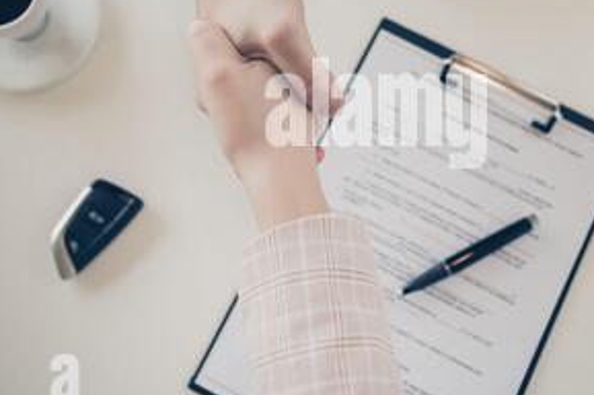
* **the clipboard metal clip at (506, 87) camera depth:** 29.2 inches
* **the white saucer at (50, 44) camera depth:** 28.5 inches
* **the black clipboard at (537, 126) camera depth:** 28.9 inches
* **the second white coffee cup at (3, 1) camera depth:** 27.0 inches
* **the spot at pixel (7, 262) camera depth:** 28.2 inches
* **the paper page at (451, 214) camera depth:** 28.4 inches
